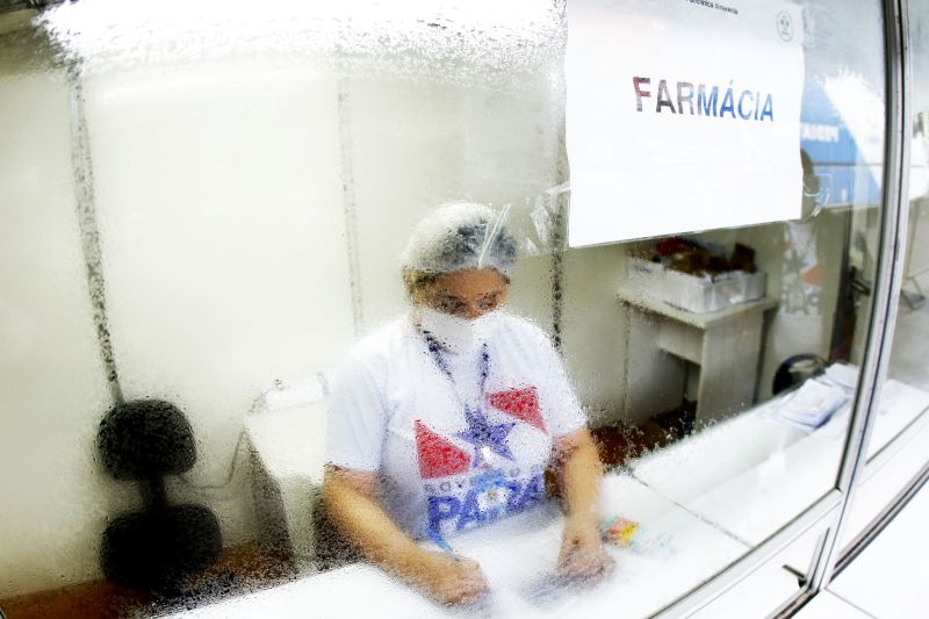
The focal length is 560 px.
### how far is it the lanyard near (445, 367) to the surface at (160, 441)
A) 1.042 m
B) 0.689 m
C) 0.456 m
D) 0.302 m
C

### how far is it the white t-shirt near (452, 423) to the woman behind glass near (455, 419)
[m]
0.009 m.

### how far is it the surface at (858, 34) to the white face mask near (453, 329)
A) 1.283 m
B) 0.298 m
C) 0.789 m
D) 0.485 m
A

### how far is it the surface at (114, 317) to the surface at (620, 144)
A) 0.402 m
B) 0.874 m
B

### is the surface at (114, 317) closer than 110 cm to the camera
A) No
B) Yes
B

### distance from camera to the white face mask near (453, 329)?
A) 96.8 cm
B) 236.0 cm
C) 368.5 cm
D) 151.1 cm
A

